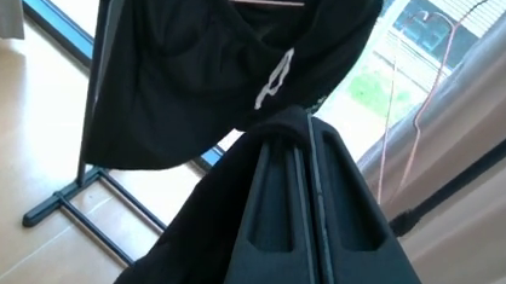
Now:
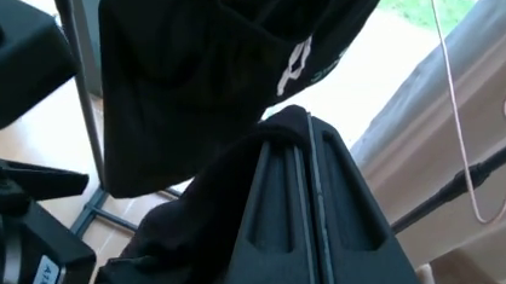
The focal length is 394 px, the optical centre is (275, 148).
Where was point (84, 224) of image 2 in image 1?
[46, 209]
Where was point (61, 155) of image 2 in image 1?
[52, 145]
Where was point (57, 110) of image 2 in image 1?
[64, 107]
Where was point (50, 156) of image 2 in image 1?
[41, 142]
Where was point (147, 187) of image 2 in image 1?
[118, 159]
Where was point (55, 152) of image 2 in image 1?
[47, 141]
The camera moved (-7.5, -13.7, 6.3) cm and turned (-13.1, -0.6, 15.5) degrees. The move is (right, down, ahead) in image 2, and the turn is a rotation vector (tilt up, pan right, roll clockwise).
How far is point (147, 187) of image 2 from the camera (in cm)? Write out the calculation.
In image 1: (118, 159)
Lens distortion: small
Corrected for the turn = (118, 159) rotated by (13.1, 0.6, -15.5) degrees = (118, 111)
Disparity in y = 111 − 187 = -76 px
Pixels from centre = 111 − 148 = -37 px
Depth = (focal length × move down − pixels from centre × move ahead) ÷ disparity = (394 × (-13.7) − (-37) × 6.3) ÷ (-76) = (-5397.8 − (-233.1)) ÷ (-76) = -5164.7 ÷ (-76) = 68.0 cm
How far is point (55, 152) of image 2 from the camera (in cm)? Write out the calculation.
In image 1: (47, 141)
Lens distortion: small
Corrected for the turn = (47, 141) rotated by (13.1, 0.6, -15.5) degrees = (44, 113)
Disparity in y = 113 − 152 = -39 px
Pixels from centre = 113 − 148 = -35 px
Depth = (focal length × move down − pixels from centre × move ahead) ÷ disparity = (394 × (-13.7) − (-35) × 6.3) ÷ (-39) = (-5397.8 − (-220.5)) ÷ (-39) = -5177.3 ÷ (-39) = 132.8 cm
